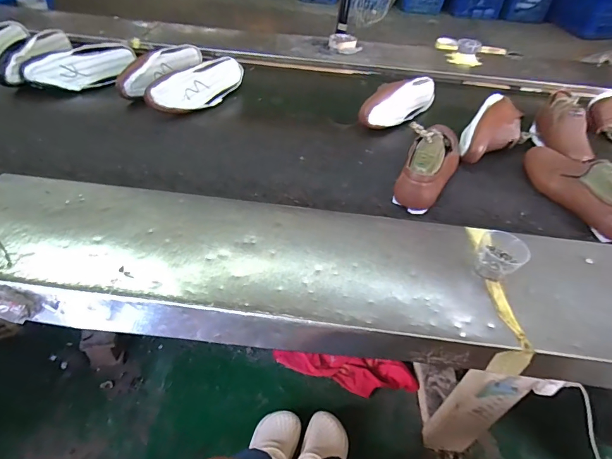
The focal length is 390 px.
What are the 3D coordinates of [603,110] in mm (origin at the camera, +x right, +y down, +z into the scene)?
(726, -291, 1019)

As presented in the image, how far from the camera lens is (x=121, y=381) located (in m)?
1.099

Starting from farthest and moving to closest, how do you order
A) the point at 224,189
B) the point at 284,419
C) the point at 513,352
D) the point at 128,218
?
the point at 284,419
the point at 224,189
the point at 128,218
the point at 513,352

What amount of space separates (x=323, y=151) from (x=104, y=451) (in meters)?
0.911

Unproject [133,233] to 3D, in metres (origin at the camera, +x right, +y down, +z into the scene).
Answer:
(-0.265, 0.006, 0.585)

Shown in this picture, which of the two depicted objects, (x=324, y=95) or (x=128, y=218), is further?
(x=324, y=95)

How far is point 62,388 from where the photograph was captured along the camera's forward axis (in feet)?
3.410

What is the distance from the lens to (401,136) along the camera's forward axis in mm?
961

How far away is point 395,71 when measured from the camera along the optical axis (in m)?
1.200

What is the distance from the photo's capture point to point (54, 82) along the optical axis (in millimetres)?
931

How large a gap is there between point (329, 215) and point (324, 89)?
1.858 ft

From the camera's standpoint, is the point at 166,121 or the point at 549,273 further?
the point at 166,121

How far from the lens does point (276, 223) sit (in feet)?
2.071

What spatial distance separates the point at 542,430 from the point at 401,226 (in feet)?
3.093

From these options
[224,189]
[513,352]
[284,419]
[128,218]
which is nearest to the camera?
[513,352]

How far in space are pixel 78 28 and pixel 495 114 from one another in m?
1.283

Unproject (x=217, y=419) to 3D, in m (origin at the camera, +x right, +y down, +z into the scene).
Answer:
(-0.243, 0.520, 1.063)

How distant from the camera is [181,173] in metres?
0.761

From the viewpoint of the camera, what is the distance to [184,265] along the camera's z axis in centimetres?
54.7

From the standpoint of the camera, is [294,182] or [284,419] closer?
[294,182]

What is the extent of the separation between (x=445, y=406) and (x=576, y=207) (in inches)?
20.33

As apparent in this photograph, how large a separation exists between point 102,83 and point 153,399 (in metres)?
0.873

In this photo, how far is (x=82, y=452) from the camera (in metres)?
0.940
